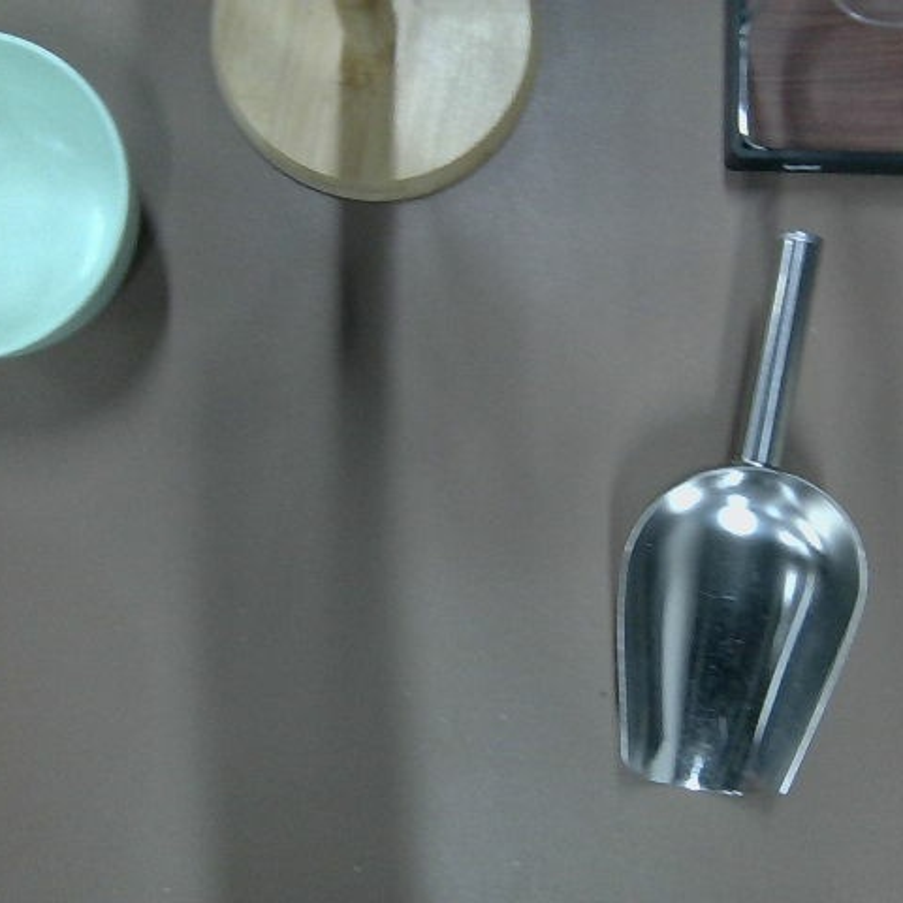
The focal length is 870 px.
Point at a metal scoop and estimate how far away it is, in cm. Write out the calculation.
Location: (742, 587)
Edge pixels: (673, 488), (863, 551)
Span in the image = sqrt((863 - 673)^2 + (551 - 488)^2) = 200 px
Actual span ≈ 8.0 cm
Depth = focal length * actual span / span in the image = 870 * 8.0 / 200 = 34.8 cm
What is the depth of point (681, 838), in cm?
38.5
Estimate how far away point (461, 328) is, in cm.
39.8
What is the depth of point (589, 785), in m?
0.39
